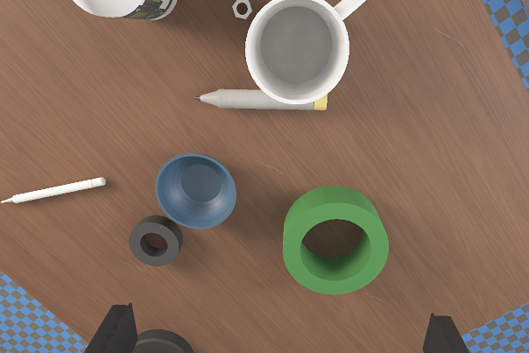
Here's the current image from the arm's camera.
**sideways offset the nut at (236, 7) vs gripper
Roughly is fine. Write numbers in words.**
left: five centimetres

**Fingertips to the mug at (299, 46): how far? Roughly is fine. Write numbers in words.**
thirty-two centimetres

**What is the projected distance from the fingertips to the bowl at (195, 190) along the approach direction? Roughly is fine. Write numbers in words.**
thirty-one centimetres

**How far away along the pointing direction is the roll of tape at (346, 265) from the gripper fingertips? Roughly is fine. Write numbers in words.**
twenty-eight centimetres

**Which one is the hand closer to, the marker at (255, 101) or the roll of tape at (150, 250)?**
the marker

